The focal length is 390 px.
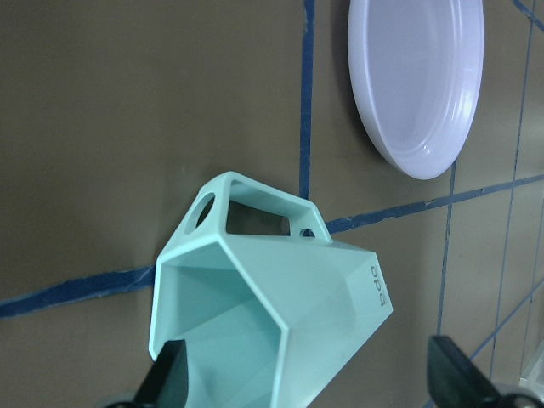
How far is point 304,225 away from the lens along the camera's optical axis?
0.227m

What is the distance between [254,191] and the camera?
0.197 meters

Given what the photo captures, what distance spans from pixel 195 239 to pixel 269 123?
89 mm

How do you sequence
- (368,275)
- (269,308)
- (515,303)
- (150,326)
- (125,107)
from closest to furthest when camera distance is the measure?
(269,308) → (125,107) → (150,326) → (368,275) → (515,303)

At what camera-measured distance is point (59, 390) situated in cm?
15.5

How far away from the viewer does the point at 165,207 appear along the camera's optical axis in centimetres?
17.9

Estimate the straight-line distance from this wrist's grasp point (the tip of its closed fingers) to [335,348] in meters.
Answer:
0.014

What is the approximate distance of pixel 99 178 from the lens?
15.7cm

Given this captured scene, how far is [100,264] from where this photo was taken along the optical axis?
16.1 cm

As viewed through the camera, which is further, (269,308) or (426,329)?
(426,329)

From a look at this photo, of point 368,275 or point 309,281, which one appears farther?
point 368,275

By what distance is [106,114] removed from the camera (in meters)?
0.156

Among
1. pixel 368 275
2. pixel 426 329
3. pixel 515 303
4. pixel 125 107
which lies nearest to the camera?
pixel 125 107

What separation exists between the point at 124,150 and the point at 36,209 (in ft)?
0.132

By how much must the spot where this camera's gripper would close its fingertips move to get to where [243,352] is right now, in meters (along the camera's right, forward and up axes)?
(-0.028, 0.043, -0.018)

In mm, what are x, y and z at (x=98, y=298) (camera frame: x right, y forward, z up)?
(-73, 162, -38)

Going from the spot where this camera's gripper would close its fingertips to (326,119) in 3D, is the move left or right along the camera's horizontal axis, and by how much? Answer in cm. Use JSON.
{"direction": "right", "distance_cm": 2.1}

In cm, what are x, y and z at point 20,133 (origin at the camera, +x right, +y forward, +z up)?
(-8.7, 13.6, 2.5)

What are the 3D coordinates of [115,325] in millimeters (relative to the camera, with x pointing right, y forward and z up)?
(-68, 169, -51)

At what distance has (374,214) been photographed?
0.312m

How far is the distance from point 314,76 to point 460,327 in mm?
408

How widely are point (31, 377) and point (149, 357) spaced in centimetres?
4.9

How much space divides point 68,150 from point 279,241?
9.0 centimetres

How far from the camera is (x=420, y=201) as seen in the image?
14.57 inches

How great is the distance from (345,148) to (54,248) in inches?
7.48

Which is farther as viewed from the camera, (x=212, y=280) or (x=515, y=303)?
(x=515, y=303)

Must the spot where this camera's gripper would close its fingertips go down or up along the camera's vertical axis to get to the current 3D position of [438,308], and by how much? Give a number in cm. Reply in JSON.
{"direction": "down", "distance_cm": 5.6}
